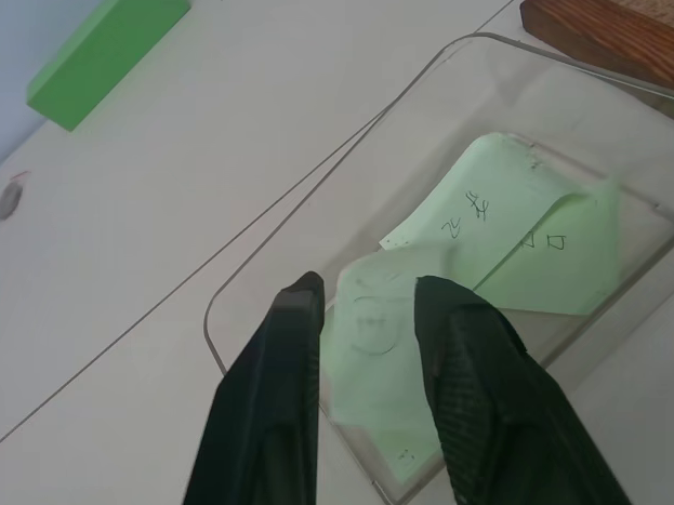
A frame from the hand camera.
Which lies at a shorter distance from the camera: the green note near (367, 332) or the surface at (69, 122)?
The green note near (367, 332)

Which lies at a shorter distance from the camera: the surface at (510, 14) or the surface at (435, 281)?
The surface at (435, 281)

Which lies at a shorter distance from the camera: the surface at (58, 108) or the surface at (315, 400)?
The surface at (315, 400)

Which lies at a shorter distance from the camera: the surface at (479, 134) or the surface at (499, 215)?
The surface at (499, 215)

How far apart are the surface at (499, 215) and the green note near (367, 332) in real space, point to point?
About 7.1 cm

